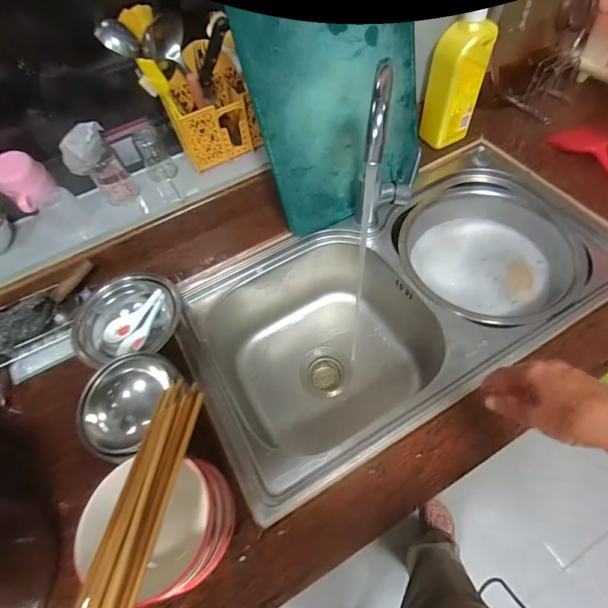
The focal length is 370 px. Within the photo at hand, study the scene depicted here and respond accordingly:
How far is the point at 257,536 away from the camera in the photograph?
46.2 cm

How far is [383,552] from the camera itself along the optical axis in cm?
110.6

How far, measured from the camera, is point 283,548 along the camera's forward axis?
17.54 inches

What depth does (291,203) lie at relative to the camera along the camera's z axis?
676mm

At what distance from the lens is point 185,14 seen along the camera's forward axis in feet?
2.30

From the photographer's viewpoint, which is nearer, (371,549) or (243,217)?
(243,217)

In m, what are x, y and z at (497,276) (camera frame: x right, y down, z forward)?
(0.379, -0.055, 0.721)

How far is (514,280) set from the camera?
0.71 m

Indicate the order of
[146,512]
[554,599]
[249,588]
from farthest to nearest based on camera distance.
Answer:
[554,599]
[249,588]
[146,512]

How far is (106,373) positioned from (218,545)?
256mm

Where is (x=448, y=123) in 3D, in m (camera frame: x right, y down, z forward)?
(0.292, -0.365, 0.744)

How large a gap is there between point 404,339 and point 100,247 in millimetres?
611

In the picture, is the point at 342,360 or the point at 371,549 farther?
the point at 371,549

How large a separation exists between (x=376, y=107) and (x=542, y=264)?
54.7 centimetres

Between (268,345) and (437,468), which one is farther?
(268,345)

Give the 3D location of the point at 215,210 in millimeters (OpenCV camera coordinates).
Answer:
(-173, -183, 721)

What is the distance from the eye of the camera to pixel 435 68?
2.278ft

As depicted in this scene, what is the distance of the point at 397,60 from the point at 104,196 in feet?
1.83

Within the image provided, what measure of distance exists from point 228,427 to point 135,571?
9.03 inches

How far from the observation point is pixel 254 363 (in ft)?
2.70

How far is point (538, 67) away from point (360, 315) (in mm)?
660

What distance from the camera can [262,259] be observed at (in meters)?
0.72

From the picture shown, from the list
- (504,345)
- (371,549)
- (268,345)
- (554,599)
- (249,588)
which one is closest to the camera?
(249,588)
